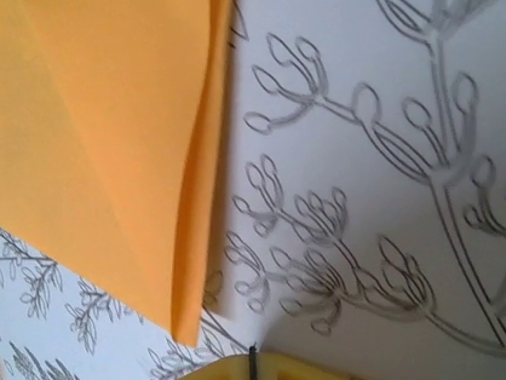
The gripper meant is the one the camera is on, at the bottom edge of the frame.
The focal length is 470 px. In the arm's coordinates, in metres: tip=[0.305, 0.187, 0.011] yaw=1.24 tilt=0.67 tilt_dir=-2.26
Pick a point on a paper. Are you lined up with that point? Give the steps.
Paper: pixel (99, 90)
Going straight down, the gripper lands at: (259, 373)
Gap right in the image ~ -0.039 m
Gap up in the image ~ 0.056 m
Image right, in the arm's axes = (cos(yaw), sin(yaw)) = (cos(1.24), sin(1.24)) = (0.325, 0.946)
Image up, in the arm's axes = (-sin(yaw), cos(yaw)) = (-0.946, 0.325)
Move = gap right * image right + gap up * image up = -0.039 * (0.325, 0.946) + 0.056 * (-0.946, 0.325) = (-0.066, -0.019) m
New position = tip + move = (0.305, 0.187) + (-0.066, -0.019) = (0.239, 0.168) m
Distance to move = sqrt((-0.066)**2 + (-0.019)**2) = 0.069 m
Lined up (within 0.02 m)? 0.069 >= 0.02, so no
